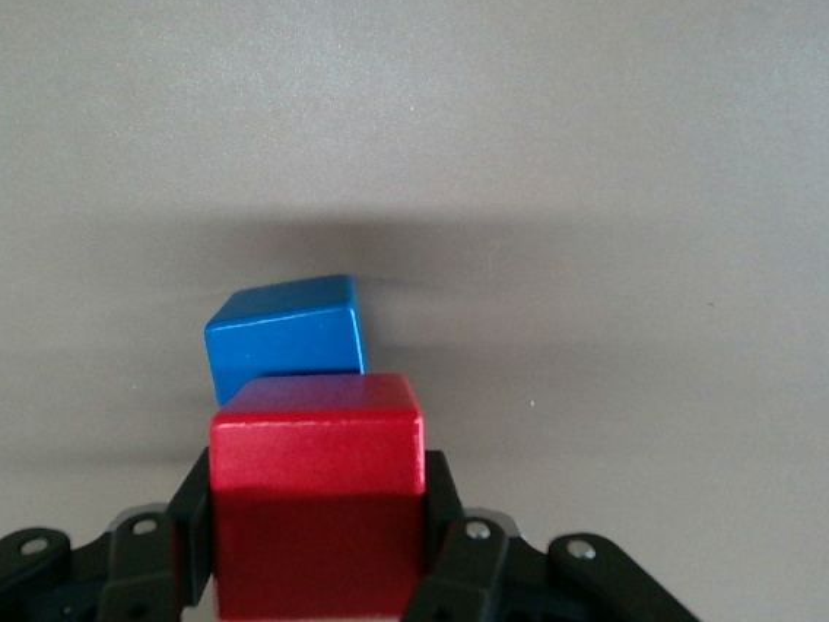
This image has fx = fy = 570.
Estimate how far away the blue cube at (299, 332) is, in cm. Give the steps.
Physical size ≈ 5.0 cm
Opposite edges: (208, 352), (359, 320)
Size in pixels = √((359 - 208)² + (352 - 320)²) = 154 px
Distance from the camera = focal length · physical size / size in pixels = 570 · 5.0 / 154 = 18.5 cm
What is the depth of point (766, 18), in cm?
21.4
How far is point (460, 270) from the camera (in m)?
0.229
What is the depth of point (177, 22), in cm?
20.6
